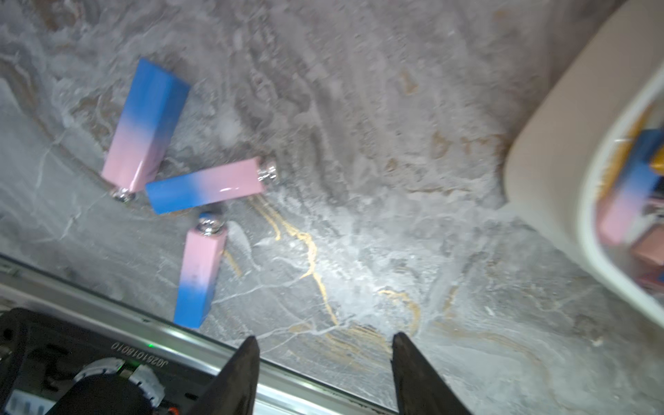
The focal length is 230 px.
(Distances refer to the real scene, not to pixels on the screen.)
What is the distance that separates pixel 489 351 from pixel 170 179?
0.28m

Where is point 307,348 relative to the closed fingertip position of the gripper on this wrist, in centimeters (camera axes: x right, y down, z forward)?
(-1.5, 5.7, 10.0)

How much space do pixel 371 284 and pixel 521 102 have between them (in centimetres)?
15.2

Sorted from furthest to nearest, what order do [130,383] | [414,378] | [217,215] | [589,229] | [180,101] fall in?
[130,383] > [217,215] > [180,101] > [589,229] > [414,378]

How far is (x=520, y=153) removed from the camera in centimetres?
13.9

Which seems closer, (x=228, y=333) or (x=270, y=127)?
(x=270, y=127)

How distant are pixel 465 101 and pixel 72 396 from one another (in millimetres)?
347

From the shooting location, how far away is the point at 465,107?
0.488 feet

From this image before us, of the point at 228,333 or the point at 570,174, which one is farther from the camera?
the point at 228,333

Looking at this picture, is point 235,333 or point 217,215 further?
point 235,333

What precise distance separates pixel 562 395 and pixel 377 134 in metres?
0.29

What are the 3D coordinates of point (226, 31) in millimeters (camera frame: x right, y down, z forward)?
(-58, -98, 134)

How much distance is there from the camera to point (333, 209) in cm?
16.4

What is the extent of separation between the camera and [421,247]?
0.17 m

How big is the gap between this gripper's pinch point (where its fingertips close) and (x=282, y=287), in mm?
91

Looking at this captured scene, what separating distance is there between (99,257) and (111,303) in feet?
0.12

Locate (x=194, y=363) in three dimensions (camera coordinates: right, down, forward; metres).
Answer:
(-0.111, 0.120, 0.196)

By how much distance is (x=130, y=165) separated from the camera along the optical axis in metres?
0.14

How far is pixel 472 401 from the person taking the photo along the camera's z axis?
0.22 metres

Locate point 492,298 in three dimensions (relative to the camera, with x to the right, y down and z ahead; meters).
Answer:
(0.135, 0.066, 0.188)

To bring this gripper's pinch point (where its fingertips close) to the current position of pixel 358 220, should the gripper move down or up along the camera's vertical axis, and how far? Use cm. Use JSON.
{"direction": "up", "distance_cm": 4.5}

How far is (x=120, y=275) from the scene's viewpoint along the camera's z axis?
17.4 centimetres

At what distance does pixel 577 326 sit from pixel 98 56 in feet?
1.29

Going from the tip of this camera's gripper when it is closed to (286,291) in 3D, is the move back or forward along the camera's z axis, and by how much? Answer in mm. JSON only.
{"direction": "forward", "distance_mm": 85}

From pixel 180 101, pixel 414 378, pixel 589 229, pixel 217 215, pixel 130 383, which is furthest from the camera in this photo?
pixel 130 383

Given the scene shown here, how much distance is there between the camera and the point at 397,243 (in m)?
0.17

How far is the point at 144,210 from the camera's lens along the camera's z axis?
161mm
